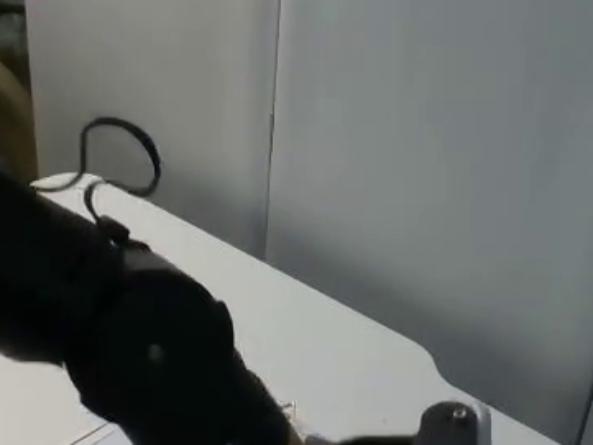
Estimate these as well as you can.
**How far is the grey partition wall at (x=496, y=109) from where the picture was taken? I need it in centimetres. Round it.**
Roughly 82 centimetres.

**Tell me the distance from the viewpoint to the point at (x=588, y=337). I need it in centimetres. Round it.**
The camera is 82 centimetres from the point at (x=588, y=337).

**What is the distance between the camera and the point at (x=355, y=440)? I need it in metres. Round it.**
It's roughly 0.49 metres from the lens.

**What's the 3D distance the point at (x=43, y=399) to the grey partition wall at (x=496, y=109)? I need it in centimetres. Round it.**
It comes to 43 centimetres.

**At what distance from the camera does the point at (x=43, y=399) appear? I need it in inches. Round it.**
Roughly 31 inches.

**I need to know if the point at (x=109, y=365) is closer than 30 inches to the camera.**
yep

